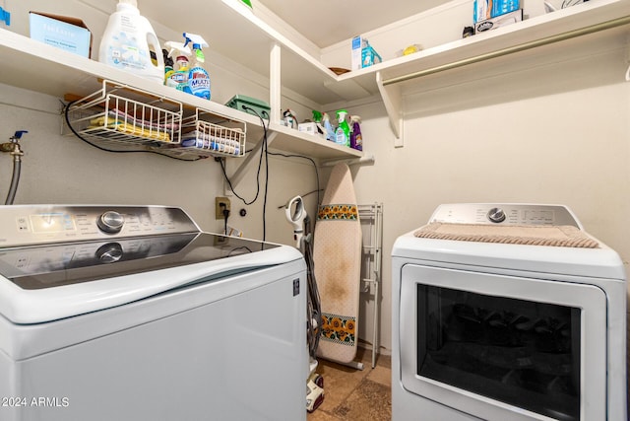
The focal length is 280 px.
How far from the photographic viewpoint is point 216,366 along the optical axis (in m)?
0.67

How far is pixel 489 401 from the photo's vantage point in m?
0.98

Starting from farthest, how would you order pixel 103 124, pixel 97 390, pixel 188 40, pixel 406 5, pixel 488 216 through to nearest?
pixel 406 5 → pixel 488 216 → pixel 188 40 → pixel 103 124 → pixel 97 390

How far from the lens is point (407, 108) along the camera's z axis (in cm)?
215

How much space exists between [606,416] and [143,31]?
1896 mm

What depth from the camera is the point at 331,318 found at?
210 cm

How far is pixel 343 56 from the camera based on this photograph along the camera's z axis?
7.82 ft

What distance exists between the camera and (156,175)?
1.37m

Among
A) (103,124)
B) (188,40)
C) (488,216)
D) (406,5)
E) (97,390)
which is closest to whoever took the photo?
(97,390)

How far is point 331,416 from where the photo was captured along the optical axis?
5.20ft

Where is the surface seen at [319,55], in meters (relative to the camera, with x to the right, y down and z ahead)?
(0.04, -1.35, 2.48)

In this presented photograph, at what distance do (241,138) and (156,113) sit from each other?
378mm

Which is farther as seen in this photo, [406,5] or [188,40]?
[406,5]

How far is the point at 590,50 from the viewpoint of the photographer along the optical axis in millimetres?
1560

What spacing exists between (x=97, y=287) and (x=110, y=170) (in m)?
0.89

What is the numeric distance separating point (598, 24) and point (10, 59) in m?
2.33

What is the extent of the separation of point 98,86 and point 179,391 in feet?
3.27

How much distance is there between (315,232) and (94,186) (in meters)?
1.50

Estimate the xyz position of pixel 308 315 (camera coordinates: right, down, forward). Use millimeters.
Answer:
(-36, 591, 1592)

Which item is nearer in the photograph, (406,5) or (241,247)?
(241,247)

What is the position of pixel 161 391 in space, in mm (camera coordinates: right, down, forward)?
(-308, 365, 571)

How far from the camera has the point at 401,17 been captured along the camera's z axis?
2061mm

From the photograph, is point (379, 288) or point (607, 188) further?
point (379, 288)
